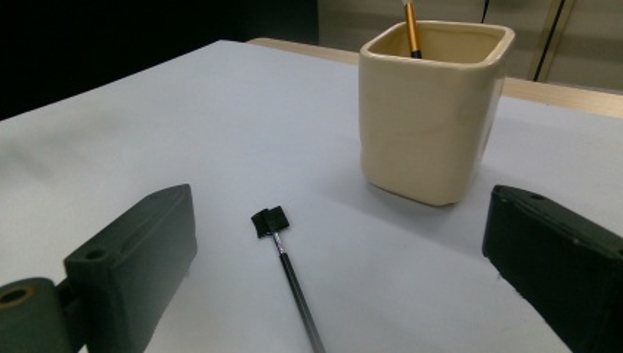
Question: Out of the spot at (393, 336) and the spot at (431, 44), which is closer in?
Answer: spot at (393, 336)

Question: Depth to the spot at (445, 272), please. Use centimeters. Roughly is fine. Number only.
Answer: 20

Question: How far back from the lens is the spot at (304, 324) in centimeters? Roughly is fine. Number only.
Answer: 18

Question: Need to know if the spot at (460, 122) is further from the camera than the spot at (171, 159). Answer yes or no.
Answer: No

